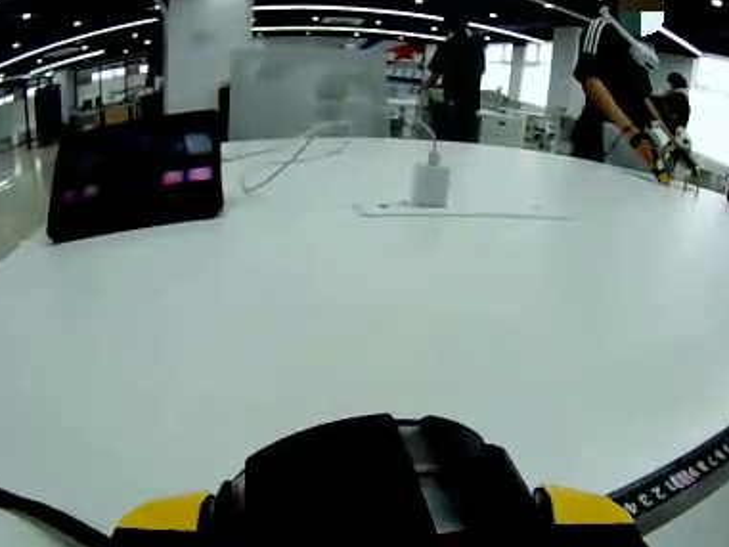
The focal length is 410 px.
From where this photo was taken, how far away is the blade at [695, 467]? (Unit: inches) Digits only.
5.4

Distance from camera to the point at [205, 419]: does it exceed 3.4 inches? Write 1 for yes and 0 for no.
1

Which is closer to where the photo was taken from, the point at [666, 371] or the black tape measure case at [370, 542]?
black tape measure case at [370, 542]

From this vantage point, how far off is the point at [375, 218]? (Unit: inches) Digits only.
18.2

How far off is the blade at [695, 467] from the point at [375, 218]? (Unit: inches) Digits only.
15.5

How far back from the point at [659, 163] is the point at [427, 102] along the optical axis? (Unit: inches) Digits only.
73.2

